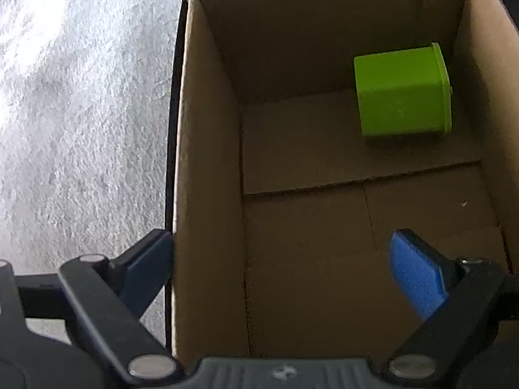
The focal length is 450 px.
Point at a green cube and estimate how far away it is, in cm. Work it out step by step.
Position in the image: (401, 96)
Edges: (357, 99), (450, 87)
Apparent size = sqrt((450 - 357)^2 + (99 - 87)^2) = 94 px
Actual size ≈ 4.6 cm
Distance from the camera = focal length * actual size / apparent size = 450 * 4.6 / 94 = 22.0 cm
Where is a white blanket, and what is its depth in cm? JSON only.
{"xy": [49, 61], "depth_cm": 36.6}
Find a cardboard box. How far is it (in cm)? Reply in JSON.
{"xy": [204, 151], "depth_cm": 18.0}
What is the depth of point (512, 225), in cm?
18.4
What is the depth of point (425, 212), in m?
0.216
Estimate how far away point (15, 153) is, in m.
0.304
